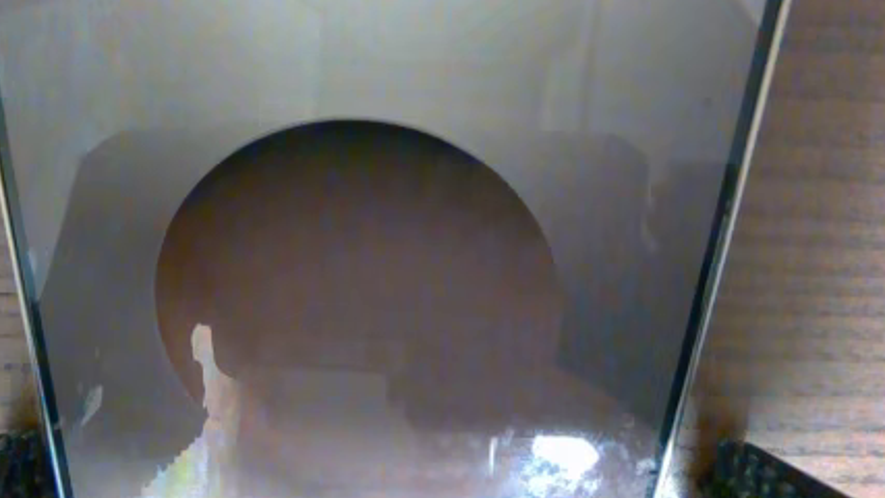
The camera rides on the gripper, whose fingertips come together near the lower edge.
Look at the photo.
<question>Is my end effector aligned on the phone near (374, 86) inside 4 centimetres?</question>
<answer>No</answer>
